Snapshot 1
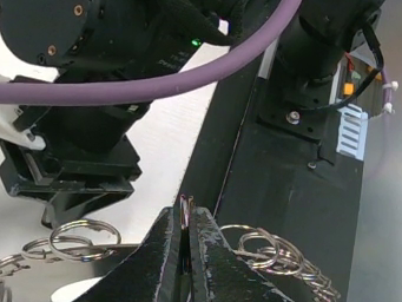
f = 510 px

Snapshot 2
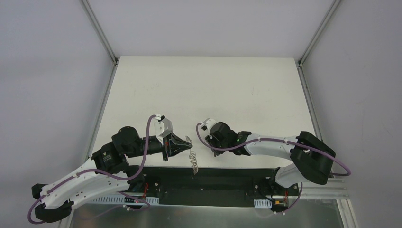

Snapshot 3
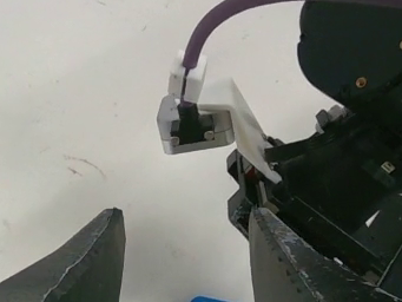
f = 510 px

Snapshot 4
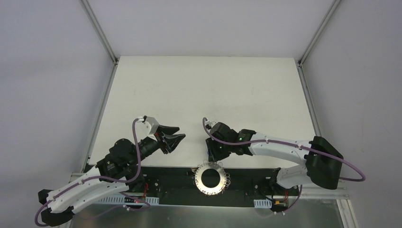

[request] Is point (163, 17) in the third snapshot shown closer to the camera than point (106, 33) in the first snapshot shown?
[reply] no
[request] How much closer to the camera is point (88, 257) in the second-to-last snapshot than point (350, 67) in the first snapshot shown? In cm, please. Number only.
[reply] 48.9
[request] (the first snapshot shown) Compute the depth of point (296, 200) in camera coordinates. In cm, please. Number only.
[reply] 47.2
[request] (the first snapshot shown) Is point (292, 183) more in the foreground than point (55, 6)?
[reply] no
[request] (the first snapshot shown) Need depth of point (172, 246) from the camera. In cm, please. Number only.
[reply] 10.8
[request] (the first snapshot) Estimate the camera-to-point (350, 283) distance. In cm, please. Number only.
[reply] 44.2
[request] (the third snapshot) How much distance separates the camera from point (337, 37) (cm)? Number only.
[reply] 22.7
